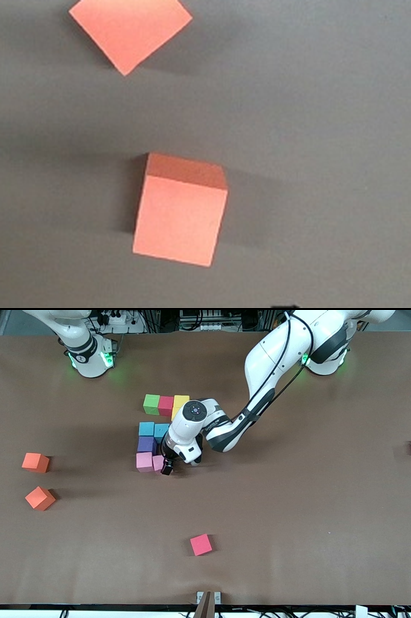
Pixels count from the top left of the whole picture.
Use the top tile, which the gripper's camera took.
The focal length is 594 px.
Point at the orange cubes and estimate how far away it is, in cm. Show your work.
Position in the image: (179, 208)
Edges: (139, 202), (222, 218)
Apparent span = sqrt((222 - 139)^2 + (218 - 202)^2) = 85 px
Real span ≈ 6.0 cm
Depth = focal length * real span / apparent span = 594 * 6.0 / 85 = 41.9 cm
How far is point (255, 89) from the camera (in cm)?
46.4
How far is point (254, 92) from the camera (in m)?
0.465
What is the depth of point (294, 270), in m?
0.495
